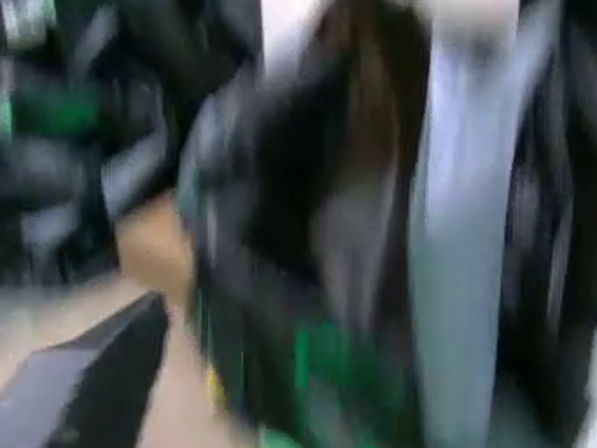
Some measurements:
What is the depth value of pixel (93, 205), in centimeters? 82.3
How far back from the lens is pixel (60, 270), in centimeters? 80.5
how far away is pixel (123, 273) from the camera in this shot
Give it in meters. 0.818
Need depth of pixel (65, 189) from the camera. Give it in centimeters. 83.5
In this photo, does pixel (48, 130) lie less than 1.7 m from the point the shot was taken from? Yes
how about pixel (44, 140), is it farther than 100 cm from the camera No
